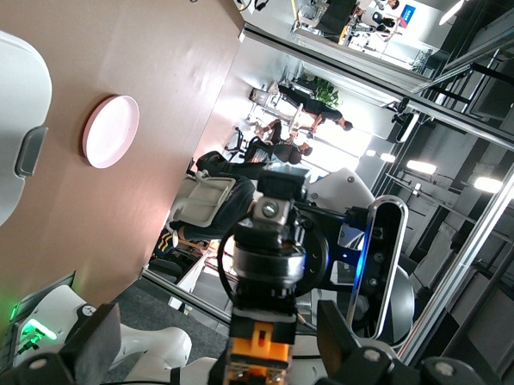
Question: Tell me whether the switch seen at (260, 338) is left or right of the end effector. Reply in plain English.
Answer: The lateral correction needed for the switch seen at (260, 338) is to the right.

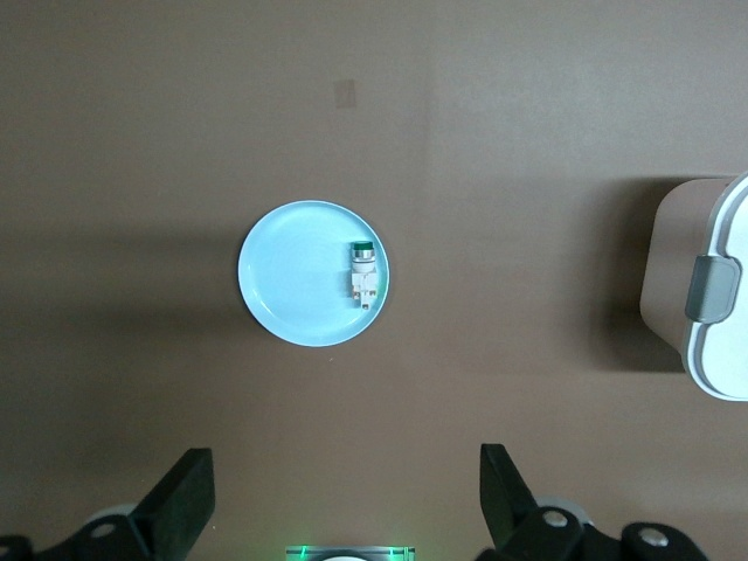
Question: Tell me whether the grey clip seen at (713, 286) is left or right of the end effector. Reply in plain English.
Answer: The lateral correction needed for the grey clip seen at (713, 286) is to the right.

